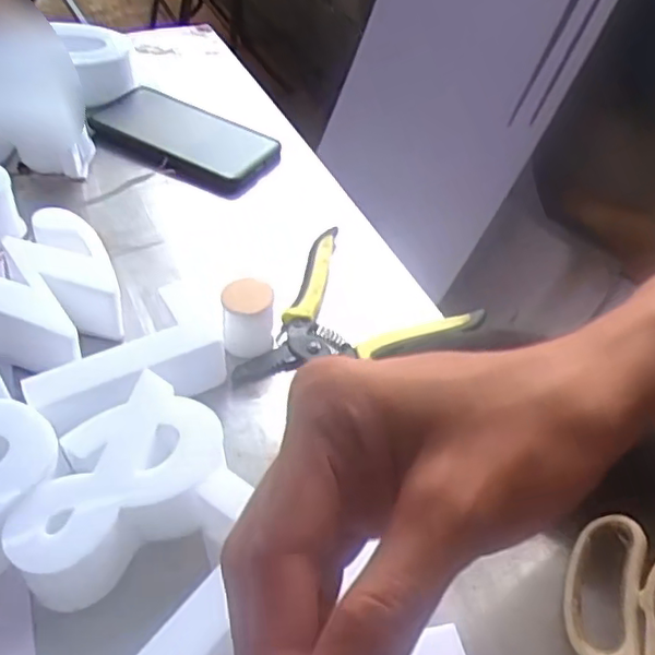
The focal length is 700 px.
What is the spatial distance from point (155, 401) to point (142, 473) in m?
0.043

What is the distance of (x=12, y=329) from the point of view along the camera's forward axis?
1.334 feet

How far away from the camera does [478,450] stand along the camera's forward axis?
0.168 m

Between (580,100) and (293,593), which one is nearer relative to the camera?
(293,593)

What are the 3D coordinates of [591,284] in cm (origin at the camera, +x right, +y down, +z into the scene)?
(43.6, -7.1, 114.4)

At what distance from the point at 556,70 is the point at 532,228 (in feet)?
0.879

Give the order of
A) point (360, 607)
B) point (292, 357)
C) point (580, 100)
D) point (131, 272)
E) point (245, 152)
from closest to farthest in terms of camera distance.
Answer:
point (360, 607) < point (292, 357) < point (131, 272) < point (245, 152) < point (580, 100)

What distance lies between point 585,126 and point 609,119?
43mm

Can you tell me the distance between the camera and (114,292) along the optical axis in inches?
16.91

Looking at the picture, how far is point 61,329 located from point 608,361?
0.308 metres

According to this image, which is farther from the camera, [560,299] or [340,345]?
[560,299]

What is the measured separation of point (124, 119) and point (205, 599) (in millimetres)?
478

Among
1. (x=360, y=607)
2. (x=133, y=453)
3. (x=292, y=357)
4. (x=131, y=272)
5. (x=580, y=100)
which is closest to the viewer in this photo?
(x=360, y=607)

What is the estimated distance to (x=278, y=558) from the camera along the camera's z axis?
164mm

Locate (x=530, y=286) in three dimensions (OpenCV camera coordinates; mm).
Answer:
(368, -74, 1257)

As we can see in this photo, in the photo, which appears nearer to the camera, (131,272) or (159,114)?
(131,272)

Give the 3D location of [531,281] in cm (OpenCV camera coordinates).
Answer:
(36.9, -8.4, 125.3)

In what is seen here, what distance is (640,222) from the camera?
1.034 metres

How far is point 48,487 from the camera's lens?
0.334 m

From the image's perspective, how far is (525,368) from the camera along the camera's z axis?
18.5 cm

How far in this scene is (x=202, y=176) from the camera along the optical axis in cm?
59.7

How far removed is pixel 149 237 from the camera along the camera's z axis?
54.3 centimetres

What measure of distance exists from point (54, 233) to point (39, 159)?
16.6 cm
